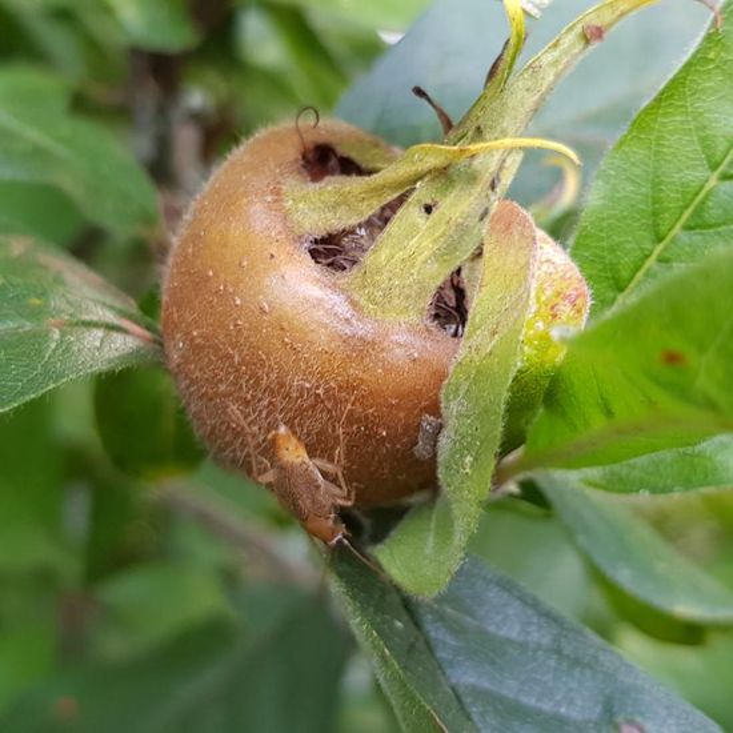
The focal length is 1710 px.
Can I get the width of the brown fuzzy fruit at (299,325), in millimeters? Use a full sentence.
The real-world width of the brown fuzzy fruit at (299,325) is close to 30 millimetres.
Checking: how far is the brown insect at (307,487) from my camera right now, in millimeters? Use a full sentence.
The distance from the camera to the brown insect at (307,487) is 132 millimetres.
